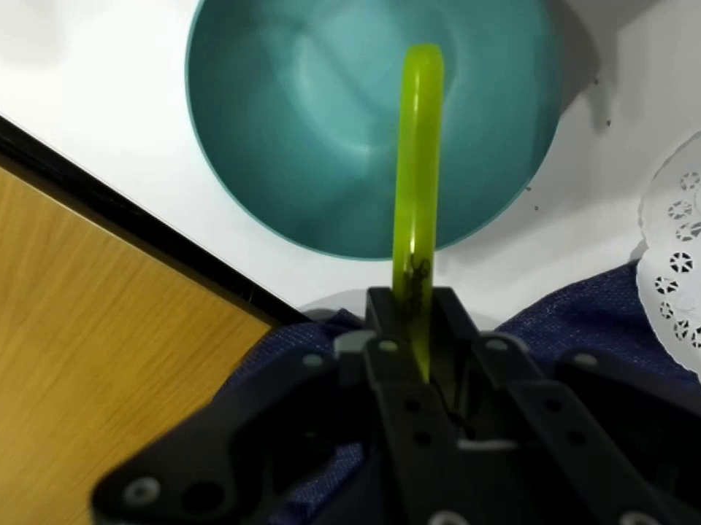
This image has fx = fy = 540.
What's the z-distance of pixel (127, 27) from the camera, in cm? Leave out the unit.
29.1
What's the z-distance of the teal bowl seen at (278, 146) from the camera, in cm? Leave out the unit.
30.5
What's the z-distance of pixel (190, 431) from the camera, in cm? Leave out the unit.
9.5
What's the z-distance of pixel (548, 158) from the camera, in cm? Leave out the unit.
32.6
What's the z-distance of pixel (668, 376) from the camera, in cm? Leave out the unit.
38.1
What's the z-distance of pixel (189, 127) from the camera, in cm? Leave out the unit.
32.6
